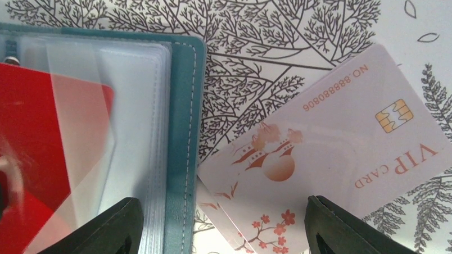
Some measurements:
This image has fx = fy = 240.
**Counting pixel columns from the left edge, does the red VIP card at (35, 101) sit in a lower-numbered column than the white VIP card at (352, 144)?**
Yes

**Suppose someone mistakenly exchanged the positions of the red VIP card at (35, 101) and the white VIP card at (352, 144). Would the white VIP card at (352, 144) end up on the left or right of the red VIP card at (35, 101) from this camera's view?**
Left

